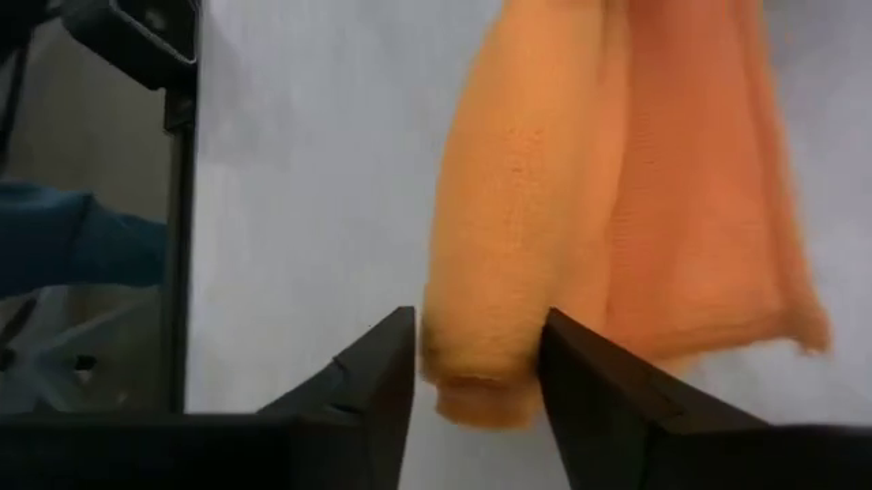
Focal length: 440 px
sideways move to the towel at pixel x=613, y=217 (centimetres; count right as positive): 3.9
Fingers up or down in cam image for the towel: up
